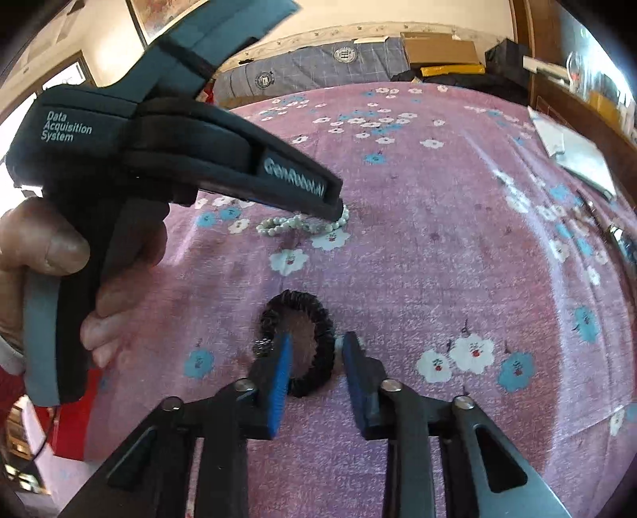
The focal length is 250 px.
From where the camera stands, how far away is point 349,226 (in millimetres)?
175

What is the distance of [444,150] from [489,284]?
6.67 inches

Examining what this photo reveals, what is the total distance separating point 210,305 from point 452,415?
157mm

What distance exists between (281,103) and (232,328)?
19.86 inches

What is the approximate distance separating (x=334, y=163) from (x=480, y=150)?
172 mm

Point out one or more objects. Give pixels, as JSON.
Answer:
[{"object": "pearl bracelet", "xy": [287, 224]}, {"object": "black coiled bracelet", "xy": [302, 342]}]

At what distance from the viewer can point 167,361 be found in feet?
0.47

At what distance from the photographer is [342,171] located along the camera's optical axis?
21.9cm

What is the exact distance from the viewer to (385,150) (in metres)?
0.23

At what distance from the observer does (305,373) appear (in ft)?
0.39

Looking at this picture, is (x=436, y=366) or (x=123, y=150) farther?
(x=436, y=366)

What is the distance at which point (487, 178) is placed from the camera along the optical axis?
17.4cm

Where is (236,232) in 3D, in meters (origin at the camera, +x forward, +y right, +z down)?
(0.201, -0.067, -0.037)

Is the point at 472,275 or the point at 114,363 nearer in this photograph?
the point at 472,275

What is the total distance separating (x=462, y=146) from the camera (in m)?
0.21

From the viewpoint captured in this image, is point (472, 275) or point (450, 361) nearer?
point (450, 361)

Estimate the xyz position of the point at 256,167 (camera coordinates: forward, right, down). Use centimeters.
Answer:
(6.4, -1.7, -3.1)

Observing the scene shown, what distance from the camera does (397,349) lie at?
0.12 meters
